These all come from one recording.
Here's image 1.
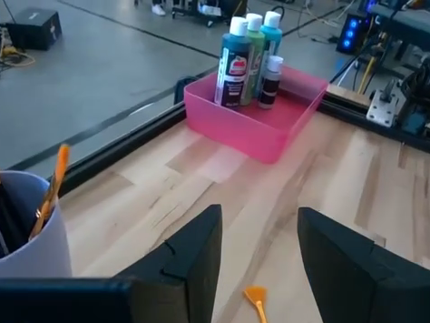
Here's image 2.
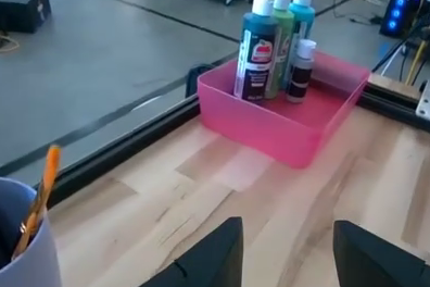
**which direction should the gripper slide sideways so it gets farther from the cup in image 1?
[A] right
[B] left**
A

